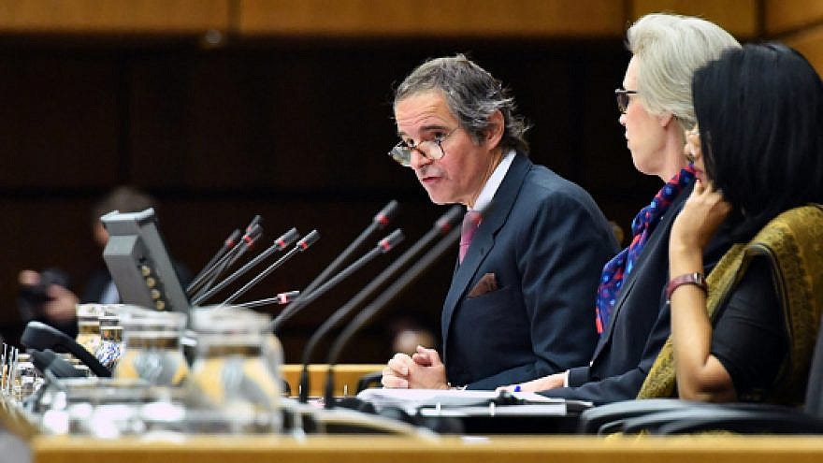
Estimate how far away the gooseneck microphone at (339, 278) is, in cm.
547.3
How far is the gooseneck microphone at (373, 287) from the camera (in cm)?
435.5
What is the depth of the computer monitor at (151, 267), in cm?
589.5
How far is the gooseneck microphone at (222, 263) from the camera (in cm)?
674.2
